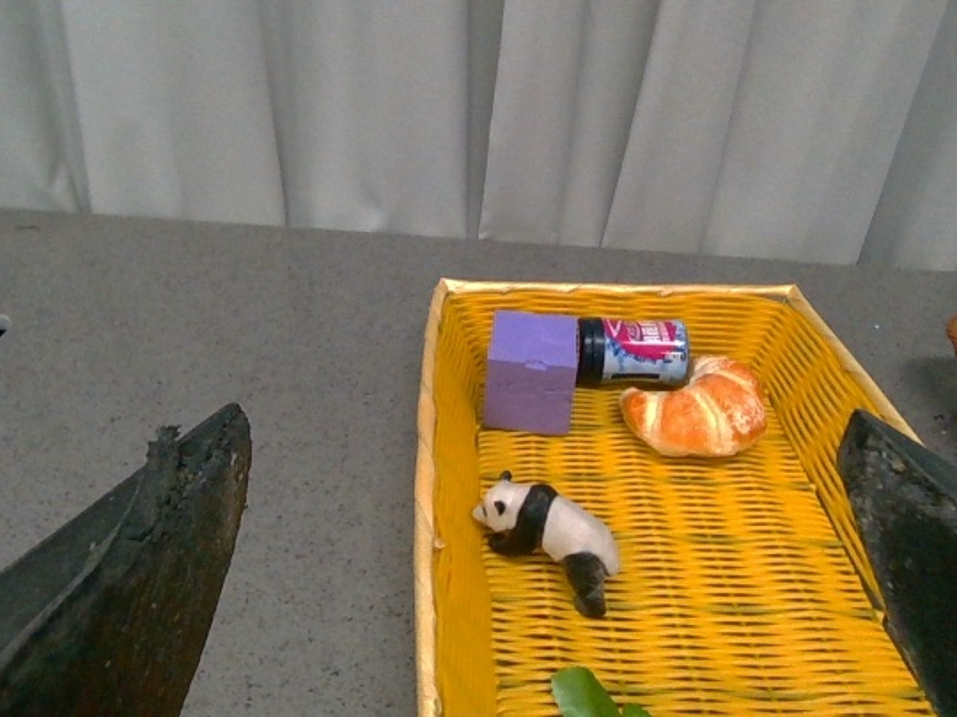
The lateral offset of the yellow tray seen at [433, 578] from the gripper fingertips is 3 cm left.
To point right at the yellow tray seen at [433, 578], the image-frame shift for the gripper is down.
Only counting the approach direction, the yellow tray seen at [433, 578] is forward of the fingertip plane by 14 cm.
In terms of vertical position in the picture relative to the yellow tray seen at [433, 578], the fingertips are further up.
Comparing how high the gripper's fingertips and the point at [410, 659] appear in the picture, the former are higher.
